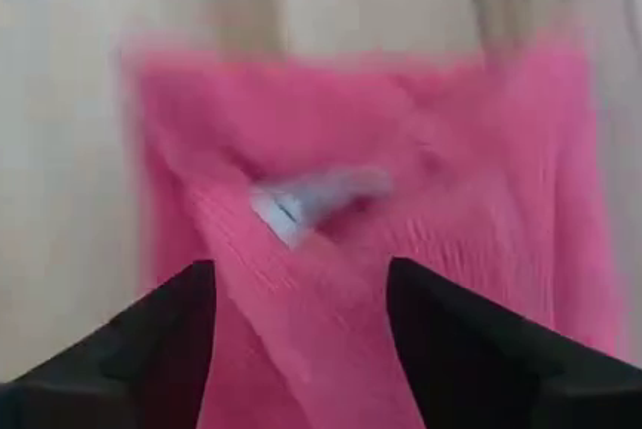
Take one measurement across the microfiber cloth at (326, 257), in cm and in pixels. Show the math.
Actual span ≈ 14.6 cm
Endpoints: (150, 263), (610, 248)
Span in the image = √((610 - 150)² + (263 - 248)²) = 460 px
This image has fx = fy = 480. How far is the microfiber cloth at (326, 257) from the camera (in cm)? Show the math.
Depth = focal length · actual span / span in the image = 480 · 14.6 / 460 = 15.2 cm
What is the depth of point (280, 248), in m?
0.146
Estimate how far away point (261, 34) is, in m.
0.157
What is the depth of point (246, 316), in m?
0.142
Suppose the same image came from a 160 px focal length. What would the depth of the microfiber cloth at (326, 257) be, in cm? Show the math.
Depth = focal length · actual span / span in the image = 160 · 14.6 / 460 = 5.1 cm
